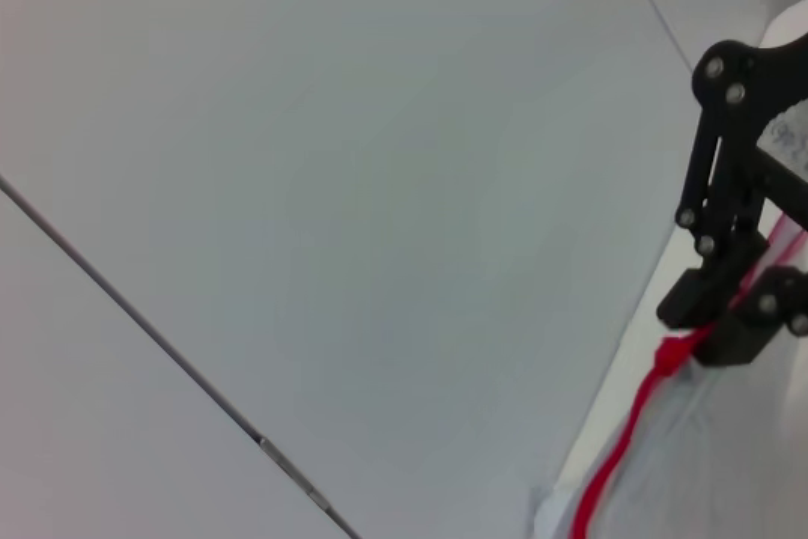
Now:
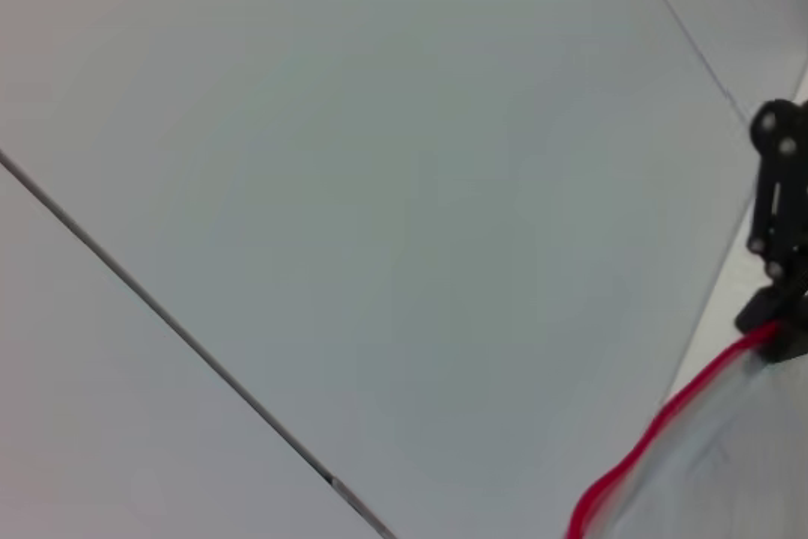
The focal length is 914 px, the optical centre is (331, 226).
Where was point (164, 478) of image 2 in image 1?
[77, 434]
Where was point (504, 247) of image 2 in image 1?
[451, 204]
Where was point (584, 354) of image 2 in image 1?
[529, 316]
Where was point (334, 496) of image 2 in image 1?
[262, 456]
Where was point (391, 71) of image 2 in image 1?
[337, 13]
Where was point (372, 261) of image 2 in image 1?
[310, 212]
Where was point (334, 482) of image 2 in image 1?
[263, 442]
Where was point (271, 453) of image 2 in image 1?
[195, 411]
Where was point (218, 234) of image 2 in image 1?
[143, 177]
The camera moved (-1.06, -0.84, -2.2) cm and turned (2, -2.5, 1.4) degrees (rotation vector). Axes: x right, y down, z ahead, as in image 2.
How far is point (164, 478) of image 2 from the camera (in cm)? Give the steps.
Same point in image 1: (77, 434)
Lens distortion: small
With the camera's turn undone = (77, 434) rotated by (-2, 2.5, -1.4) degrees = (123, 471)
Shift in x = 123 - 164 = -41 px
Pixels from centre = 123 - 331 = -208 px
Depth = (focal length * move right - pixels from centre * move ahead) / shift = (914 * (-1.06) - (-208) * (-2.2)) / (-41) = (-968.84 - 457.6) / (-41) = -1426.44 / (-41) = 34.8 cm
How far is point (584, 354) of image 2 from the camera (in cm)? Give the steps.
Same point in image 1: (529, 316)
Lens distortion: small
With the camera's turn undone = (529, 316) rotated by (-2, 2.5, -1.4) degrees = (575, 344)
Shift in y = 344 - 354 = -10 px
Pixels from centre = 344 - 226 = 118 px
Depth = (focal length * move down - pixels from centre * move ahead) / shift = (914 * (-0.84) - 118 * (-2.2)) / (-10) = (-767.76 - (-259.6)) / (-10) = -508.16 / (-10) = 50.8 cm
